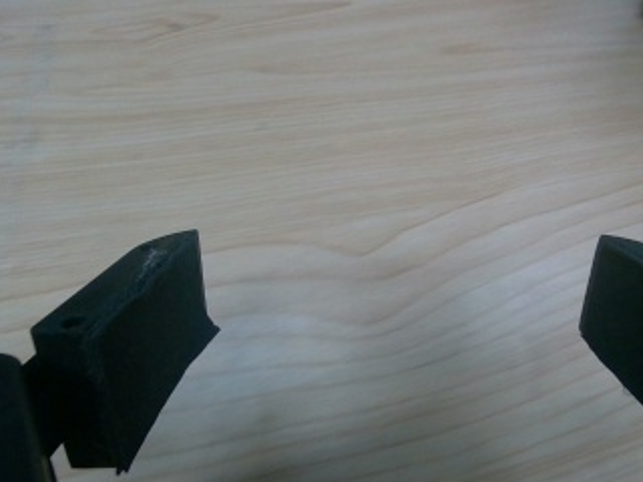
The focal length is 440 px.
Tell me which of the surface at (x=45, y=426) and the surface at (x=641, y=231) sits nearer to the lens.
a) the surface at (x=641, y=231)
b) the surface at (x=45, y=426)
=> b)
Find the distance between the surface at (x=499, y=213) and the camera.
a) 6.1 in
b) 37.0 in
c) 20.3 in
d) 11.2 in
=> a)
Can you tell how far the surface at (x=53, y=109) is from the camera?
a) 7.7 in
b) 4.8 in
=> a)
